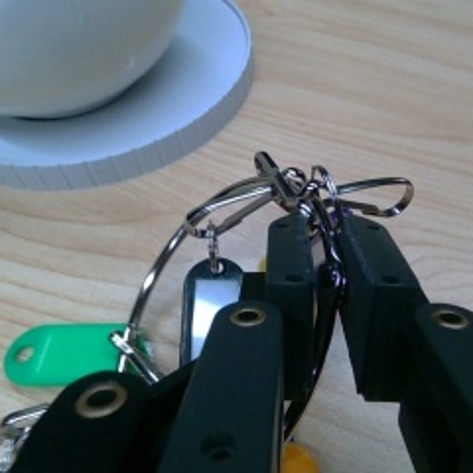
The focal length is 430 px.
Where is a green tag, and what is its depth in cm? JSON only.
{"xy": [62, 351], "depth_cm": 13.9}
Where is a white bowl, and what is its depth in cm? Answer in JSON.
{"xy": [18, 58], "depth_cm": 13.6}
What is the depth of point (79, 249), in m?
0.169
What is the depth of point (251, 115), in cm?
21.2
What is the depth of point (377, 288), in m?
0.076
